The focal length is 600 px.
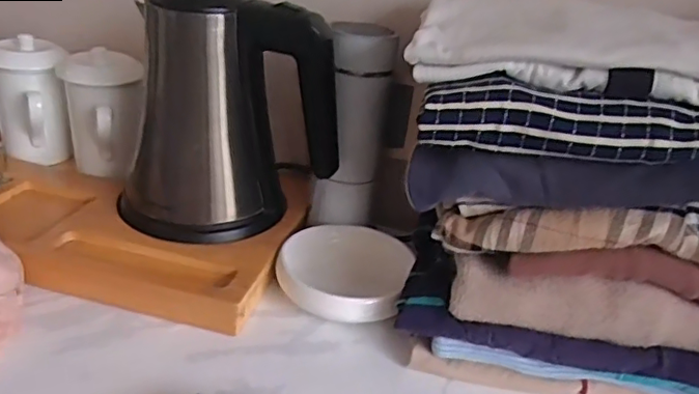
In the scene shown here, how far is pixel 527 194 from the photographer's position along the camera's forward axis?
15.07 inches

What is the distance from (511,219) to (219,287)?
0.222 m

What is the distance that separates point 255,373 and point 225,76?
0.241 m

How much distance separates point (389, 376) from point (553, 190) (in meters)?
0.177

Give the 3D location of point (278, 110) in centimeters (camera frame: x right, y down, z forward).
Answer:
(-7.5, -9.1, 63.6)

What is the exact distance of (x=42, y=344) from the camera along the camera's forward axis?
418mm

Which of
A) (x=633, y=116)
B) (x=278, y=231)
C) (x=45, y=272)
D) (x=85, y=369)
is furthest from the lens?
(x=278, y=231)

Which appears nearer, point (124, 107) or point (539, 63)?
point (539, 63)

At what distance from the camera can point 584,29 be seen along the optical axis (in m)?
0.401

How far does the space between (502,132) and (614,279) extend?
125 mm

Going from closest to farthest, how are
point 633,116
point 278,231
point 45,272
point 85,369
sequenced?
1. point 633,116
2. point 85,369
3. point 45,272
4. point 278,231

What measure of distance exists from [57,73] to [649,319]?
0.540m

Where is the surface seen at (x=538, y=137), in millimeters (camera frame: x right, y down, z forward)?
(115, -36, 365)

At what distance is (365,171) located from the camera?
55.5 centimetres

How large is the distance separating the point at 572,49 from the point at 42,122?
489 mm

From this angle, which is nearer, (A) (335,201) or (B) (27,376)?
(B) (27,376)

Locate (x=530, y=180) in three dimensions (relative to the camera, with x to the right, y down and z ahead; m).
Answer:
(0.114, -0.010, 0.380)

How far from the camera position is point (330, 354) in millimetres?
450

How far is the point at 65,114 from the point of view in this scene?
596mm

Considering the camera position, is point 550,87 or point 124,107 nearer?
point 550,87

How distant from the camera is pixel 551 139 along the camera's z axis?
0.362 m

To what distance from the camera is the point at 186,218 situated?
1.775 ft

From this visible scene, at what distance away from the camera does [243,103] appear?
0.504 metres
